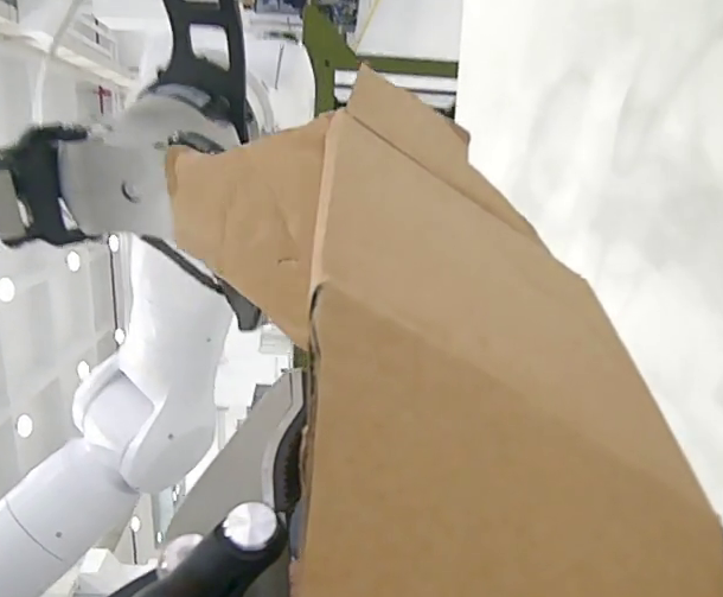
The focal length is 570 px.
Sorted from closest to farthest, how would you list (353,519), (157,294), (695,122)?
(353,519), (695,122), (157,294)

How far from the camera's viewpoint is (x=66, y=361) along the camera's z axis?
20.825ft

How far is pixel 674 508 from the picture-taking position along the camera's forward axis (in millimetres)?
84

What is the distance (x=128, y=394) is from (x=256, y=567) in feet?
1.477

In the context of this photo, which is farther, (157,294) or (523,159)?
(523,159)

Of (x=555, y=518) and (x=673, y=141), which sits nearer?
(x=555, y=518)

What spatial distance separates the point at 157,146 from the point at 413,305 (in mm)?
176

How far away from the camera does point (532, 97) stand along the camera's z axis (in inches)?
17.86

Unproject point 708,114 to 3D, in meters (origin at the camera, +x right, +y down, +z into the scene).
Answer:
(0.153, -0.082, 0.257)

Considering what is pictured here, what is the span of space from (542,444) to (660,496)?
2.3cm

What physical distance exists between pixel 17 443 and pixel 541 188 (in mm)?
6425

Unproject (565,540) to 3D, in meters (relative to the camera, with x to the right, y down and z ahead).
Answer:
(0.027, 0.032, 0.073)

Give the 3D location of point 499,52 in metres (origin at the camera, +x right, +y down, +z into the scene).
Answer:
(0.121, -0.219, 0.529)

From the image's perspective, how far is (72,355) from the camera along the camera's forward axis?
644.4 centimetres

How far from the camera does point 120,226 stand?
236 millimetres

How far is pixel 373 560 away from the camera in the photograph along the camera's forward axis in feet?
0.200

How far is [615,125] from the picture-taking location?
33.4cm

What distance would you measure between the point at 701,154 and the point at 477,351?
23.0 cm

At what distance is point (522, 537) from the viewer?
0.232 feet

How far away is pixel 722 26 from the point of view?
0.816 ft

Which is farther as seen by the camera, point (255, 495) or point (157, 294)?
point (157, 294)

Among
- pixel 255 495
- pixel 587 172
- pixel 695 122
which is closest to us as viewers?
pixel 255 495

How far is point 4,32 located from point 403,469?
700.1 centimetres
